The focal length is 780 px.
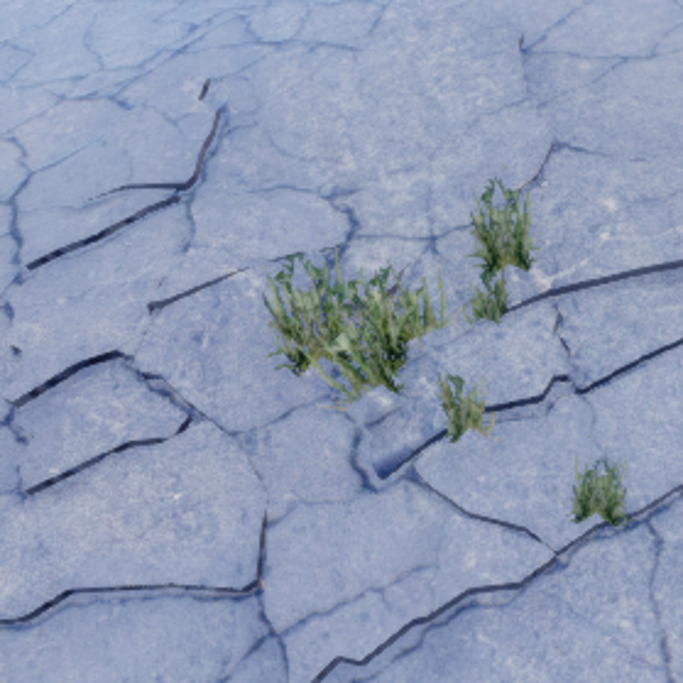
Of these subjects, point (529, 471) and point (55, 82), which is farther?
point (55, 82)

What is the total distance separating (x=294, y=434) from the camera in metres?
3.37

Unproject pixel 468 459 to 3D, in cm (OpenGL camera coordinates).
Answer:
(50, -46, -300)

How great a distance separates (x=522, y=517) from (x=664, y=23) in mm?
3558

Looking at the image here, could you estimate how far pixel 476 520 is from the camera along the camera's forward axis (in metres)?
2.83

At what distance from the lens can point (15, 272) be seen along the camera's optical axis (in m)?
4.65

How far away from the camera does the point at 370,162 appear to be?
15.0 feet

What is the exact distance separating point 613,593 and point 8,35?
236 inches

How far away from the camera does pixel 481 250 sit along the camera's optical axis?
3629 millimetres

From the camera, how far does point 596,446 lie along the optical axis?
2.87m

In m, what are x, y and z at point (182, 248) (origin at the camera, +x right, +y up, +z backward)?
(-0.77, 0.42, -4.45)

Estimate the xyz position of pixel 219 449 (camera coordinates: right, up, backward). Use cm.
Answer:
(-48, -47, -337)

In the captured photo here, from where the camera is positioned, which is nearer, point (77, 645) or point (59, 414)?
point (77, 645)

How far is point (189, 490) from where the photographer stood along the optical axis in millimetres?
3255

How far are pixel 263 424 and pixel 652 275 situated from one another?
1.85 meters

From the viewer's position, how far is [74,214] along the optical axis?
15.8 ft

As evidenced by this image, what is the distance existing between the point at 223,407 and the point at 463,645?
5.08ft

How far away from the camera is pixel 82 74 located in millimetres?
6031

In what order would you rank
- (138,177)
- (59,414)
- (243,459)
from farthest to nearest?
(138,177)
(59,414)
(243,459)

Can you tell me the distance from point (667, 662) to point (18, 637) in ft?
7.70

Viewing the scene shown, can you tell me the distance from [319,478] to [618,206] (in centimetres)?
196

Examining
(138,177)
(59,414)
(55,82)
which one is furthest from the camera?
(55,82)

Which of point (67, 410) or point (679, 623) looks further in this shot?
point (67, 410)
